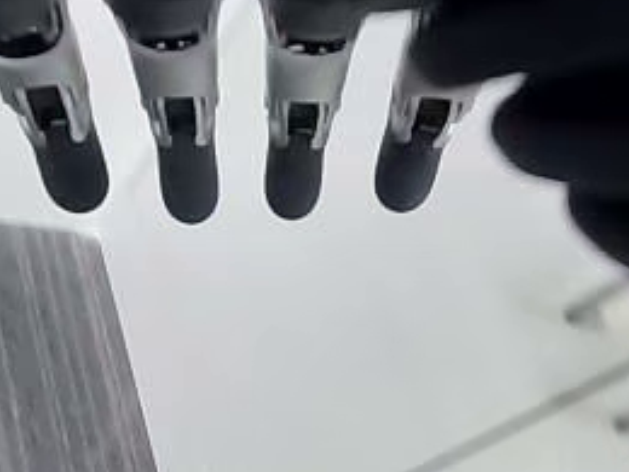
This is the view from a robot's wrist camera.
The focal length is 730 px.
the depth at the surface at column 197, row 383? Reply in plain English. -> Estimated at 70.5 cm.
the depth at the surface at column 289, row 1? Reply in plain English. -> Estimated at 9.4 cm.
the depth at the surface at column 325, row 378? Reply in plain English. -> Estimated at 55.7 cm.
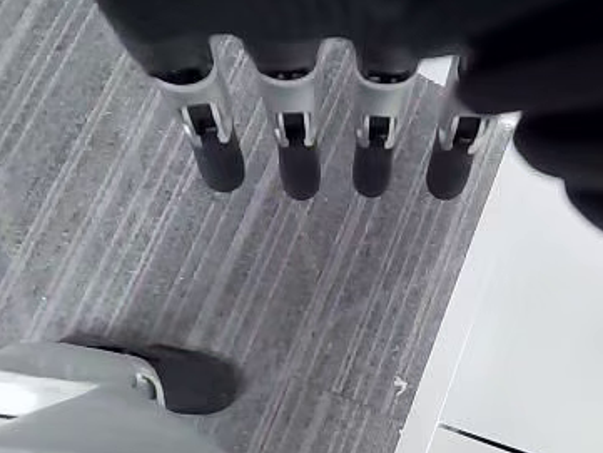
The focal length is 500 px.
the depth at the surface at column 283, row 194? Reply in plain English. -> Estimated at 63.5 cm.
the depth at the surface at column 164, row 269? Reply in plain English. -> Estimated at 60.1 cm.
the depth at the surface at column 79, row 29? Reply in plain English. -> Estimated at 63.9 cm.
